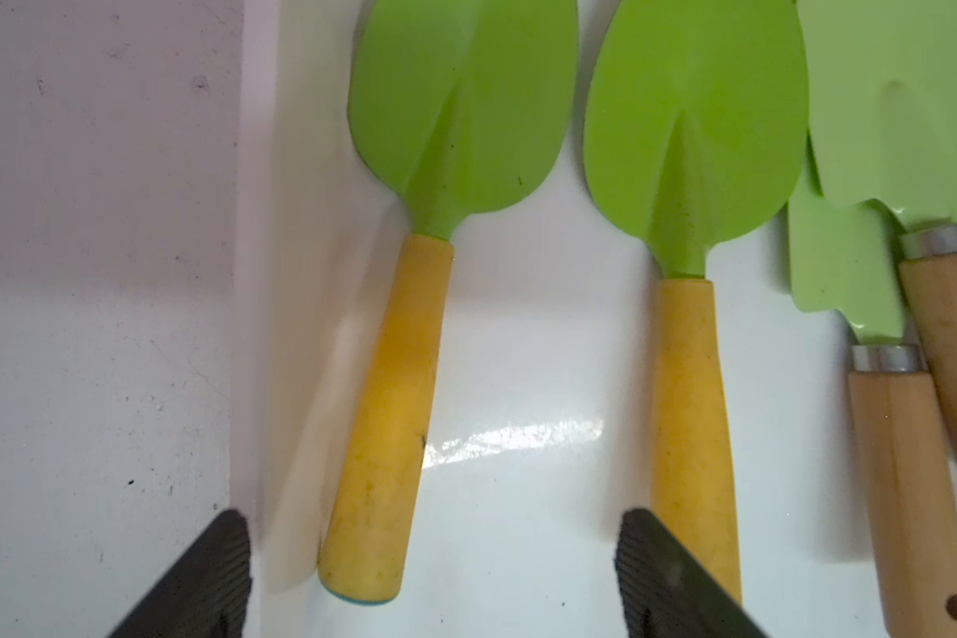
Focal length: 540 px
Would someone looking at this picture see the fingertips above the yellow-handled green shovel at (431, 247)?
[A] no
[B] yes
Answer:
[A] no
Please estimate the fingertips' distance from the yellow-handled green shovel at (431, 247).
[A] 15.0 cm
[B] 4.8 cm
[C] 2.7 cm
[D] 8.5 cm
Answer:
[D] 8.5 cm
